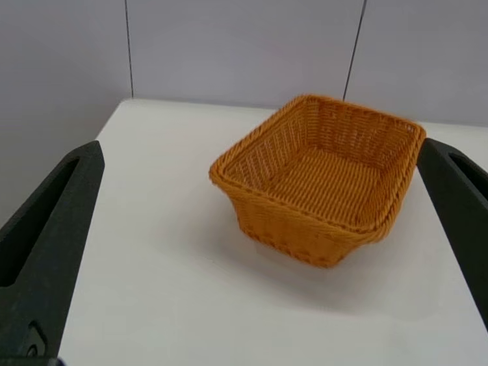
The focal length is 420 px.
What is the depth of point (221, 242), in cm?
48.2
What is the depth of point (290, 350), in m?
0.38
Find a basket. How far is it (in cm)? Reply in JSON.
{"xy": [312, 177], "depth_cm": 60.1}
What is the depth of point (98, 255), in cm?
44.7
